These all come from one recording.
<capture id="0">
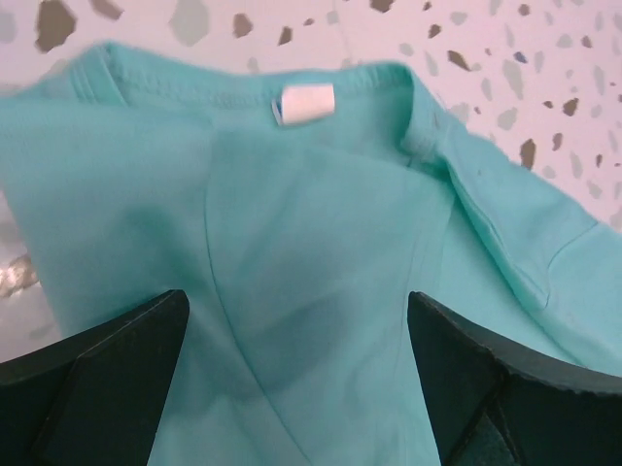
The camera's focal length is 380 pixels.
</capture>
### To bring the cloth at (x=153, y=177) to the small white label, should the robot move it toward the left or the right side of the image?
right

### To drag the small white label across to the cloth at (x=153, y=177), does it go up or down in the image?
down

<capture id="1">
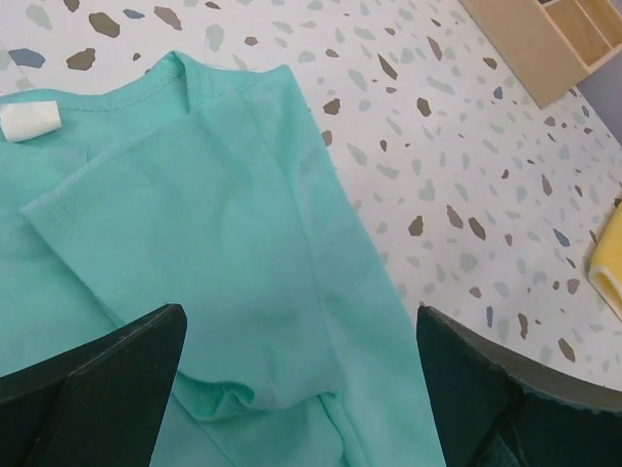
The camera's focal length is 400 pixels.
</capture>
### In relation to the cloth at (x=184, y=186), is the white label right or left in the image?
left

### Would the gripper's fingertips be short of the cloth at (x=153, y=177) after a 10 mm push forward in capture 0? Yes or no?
yes

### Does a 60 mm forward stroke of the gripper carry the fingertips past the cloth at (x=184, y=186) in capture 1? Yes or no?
no

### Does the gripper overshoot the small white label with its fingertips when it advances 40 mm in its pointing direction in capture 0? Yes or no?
no

